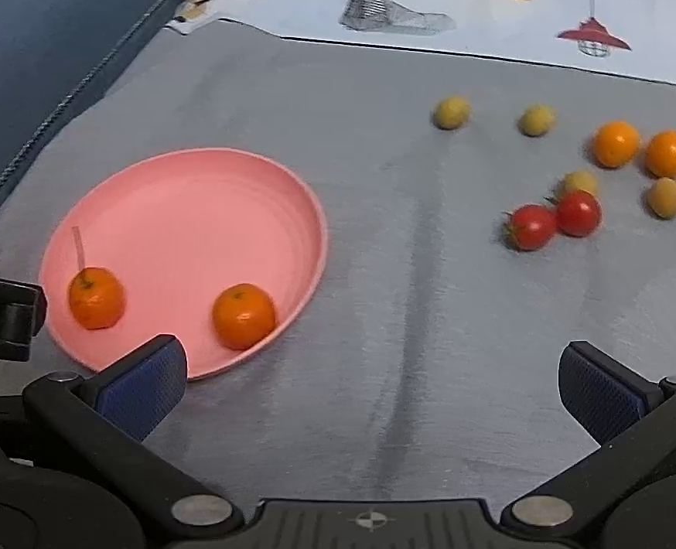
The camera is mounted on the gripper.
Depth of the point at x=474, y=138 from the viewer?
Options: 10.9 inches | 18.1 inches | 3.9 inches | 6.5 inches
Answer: 18.1 inches
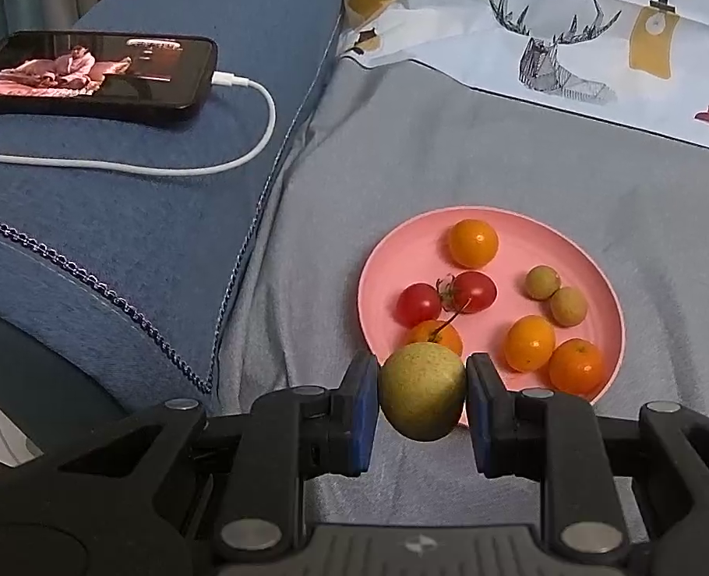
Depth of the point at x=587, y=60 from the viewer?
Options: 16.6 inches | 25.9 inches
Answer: 25.9 inches
